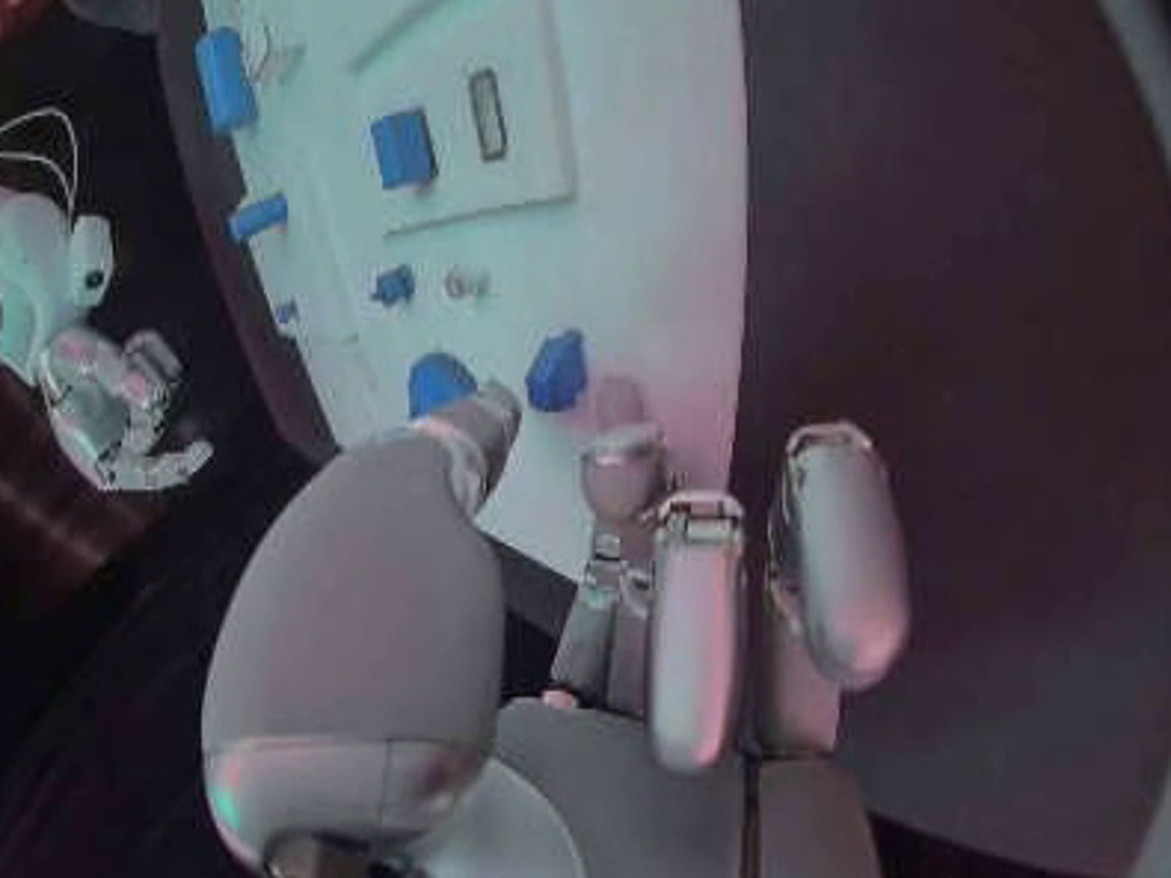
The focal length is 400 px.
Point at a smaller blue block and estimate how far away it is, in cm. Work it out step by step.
Location: (404, 143)
Edge pixels: (395, 113), (411, 185)
Apparent size = √((411 − 395)² + (185 − 113)²) = 74 px
Actual size ≈ 2.4 cm
Depth = focal length × actual size ÷ apparent size = 400 × 2.4 ÷ 74 = 13.0 cm
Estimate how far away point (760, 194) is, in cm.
8.4
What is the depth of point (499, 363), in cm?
17.9
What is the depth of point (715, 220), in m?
0.095
